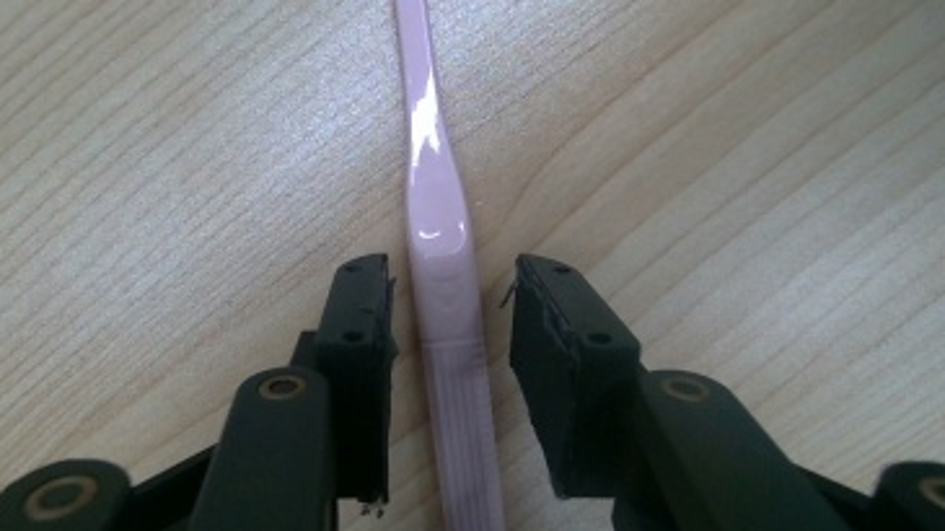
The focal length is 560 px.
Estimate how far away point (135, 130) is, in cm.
10.8
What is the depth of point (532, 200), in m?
0.113
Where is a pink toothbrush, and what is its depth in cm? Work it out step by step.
Pixel: (441, 237)
Edges: (417, 314), (479, 307)
Span in pixels = √((479 − 417)² + (314 − 307)²) = 62 px
True span ≈ 1.2 cm
Depth = focal length × true span ÷ span in pixels = 560 × 1.2 ÷ 62 = 10.8 cm
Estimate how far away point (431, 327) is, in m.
0.113
